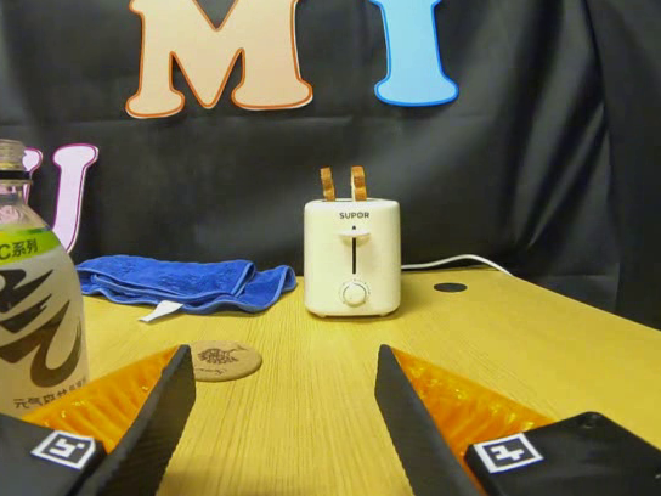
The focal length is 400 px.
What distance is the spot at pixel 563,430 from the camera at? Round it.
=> around 8 cm
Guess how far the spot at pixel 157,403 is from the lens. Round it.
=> around 11 cm
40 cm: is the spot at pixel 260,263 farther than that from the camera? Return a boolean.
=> true
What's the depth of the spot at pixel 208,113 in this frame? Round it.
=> around 67 cm
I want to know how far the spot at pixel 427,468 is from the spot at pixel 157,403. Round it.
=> around 8 cm
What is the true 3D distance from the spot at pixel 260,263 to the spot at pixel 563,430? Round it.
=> around 69 cm
